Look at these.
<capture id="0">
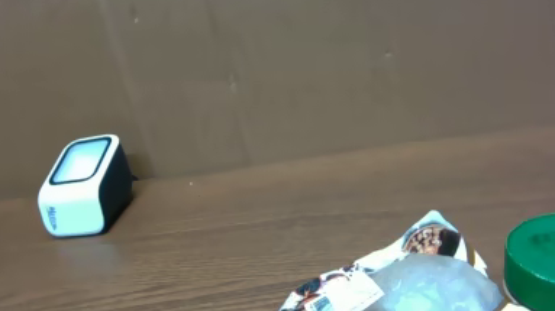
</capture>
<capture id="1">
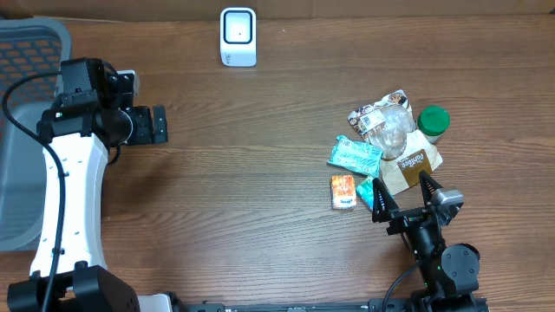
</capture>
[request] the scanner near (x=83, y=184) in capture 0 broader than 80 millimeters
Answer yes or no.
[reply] Yes
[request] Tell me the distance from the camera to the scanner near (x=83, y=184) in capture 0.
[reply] 565 millimeters
